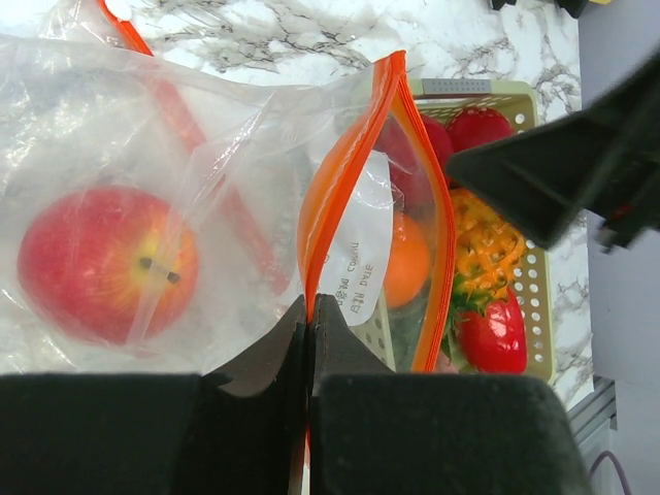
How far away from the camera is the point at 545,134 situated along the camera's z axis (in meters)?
0.197

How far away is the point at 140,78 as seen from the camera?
0.257m

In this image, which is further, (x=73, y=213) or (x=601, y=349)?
(x=601, y=349)

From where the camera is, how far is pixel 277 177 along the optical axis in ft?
0.988

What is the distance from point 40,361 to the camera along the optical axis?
236 mm

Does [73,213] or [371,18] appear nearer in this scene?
[73,213]

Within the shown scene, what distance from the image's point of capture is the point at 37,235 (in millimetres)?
213

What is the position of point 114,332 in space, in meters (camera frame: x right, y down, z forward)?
(-0.125, 0.045, 0.228)

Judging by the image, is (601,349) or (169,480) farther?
(601,349)

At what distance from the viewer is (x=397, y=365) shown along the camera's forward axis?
0.287 m

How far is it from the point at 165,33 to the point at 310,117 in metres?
0.112

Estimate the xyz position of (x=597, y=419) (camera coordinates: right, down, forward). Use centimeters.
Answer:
(43.1, 27.1, 65.2)

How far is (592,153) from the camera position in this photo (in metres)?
0.183

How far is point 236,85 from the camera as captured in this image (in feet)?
0.955

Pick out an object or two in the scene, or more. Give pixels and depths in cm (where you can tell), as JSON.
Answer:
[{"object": "red apple", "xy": [104, 263], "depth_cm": 21.6}, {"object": "clear zip-top bag", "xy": [207, 155]}]

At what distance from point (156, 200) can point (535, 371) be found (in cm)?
38.3

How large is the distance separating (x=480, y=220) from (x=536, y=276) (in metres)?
0.117

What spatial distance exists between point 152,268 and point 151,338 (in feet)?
0.154
